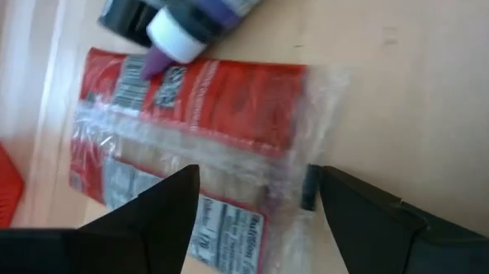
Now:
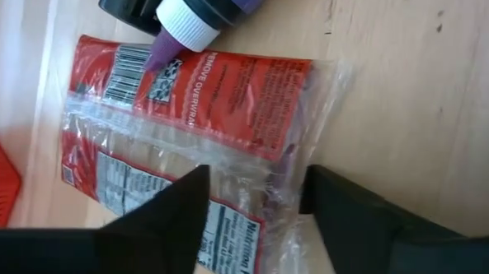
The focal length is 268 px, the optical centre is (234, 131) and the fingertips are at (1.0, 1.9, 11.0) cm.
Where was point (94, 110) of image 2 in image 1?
[102, 117]
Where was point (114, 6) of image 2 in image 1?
[113, 24]
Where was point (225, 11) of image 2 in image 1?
[210, 27]
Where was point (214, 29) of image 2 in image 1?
[202, 42]
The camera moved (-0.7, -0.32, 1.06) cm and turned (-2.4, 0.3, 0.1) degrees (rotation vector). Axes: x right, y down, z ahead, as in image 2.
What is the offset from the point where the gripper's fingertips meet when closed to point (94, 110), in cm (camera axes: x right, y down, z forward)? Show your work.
Match in image 1: (102, 117)
Lens distortion: small
Without the rotation = (102, 117) rotated by (2.4, -0.3, -0.1) degrees = (100, 106)
Disparity in x = 100 − 94 = 6 px, too small to triangulate
Estimated depth ≈ 14.0 cm
Right of the camera = (x − centre x) × depth / focal length = (94 − 234) × 14.0 / 268 = -7.3 cm
Down from the camera = (y − centre y) × depth / focal length = (110 − 131) × 14.0 / 268 = -1.1 cm
From the fingertips = (right, down, depth) − fingertips = (-7.3, -1.1, 14.0) − (1.0, 1.9, 11.0) = (-8.3, -3.0, 3.0) cm
Between the fingers? no
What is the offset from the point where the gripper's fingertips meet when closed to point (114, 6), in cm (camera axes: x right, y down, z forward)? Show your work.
Match in image 1: (113, 24)
Lens distortion: small
Without the rotation = (113, 24) rotated by (2.4, -0.3, -0.1) degrees = (109, 11)
Disparity in x = 109 − 114 = -5 px, too small to triangulate
Estimated depth ≈ 11.7 cm
Right of the camera = (x − centre x) × depth / focal length = (114 − 234) × 11.7 / 268 = -5.2 cm
Down from the camera = (y − centre y) × depth / focal length = (6 − 131) × 11.7 / 268 = -5.5 cm
From the fingertips = (right, down, depth) − fingertips = (-5.2, -5.5, 11.7) − (1.0, 1.9, 11.0) = (-6.2, -7.4, 0.7) cm
Between the fingers? no
